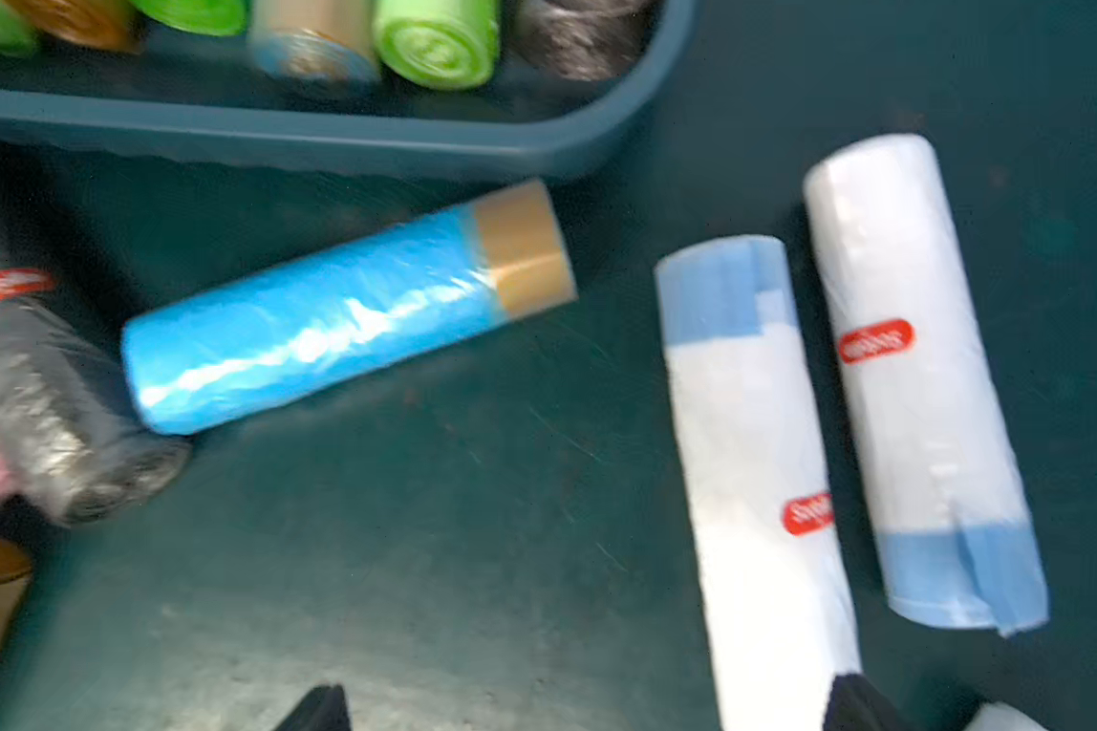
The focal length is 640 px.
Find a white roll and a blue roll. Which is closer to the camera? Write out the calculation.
White roll: at (945, 492), depth ~ 19.7 cm
Blue roll: at (365, 305), depth ~ 21.8 cm
Compare the depths: 19.7 < 21.8
Closer: white roll
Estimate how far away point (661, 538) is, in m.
0.24
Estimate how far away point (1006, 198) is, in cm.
25.6
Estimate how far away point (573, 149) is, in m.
0.20
